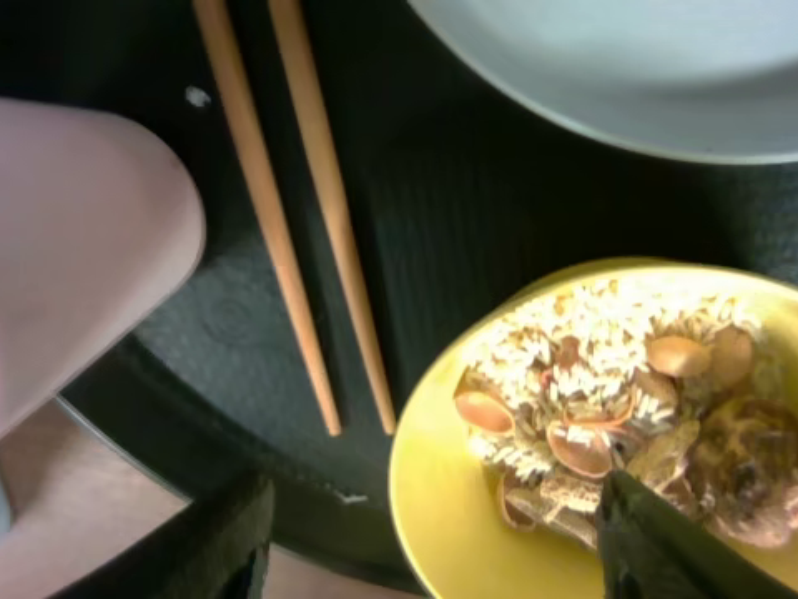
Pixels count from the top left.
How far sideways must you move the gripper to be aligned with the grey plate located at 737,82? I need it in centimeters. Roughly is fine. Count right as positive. +7
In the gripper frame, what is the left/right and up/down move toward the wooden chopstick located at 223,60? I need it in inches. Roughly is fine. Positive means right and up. (-2, +3)
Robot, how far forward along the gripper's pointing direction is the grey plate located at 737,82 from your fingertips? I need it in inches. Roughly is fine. 3
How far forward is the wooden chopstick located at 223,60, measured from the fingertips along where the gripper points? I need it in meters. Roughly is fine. 0.09
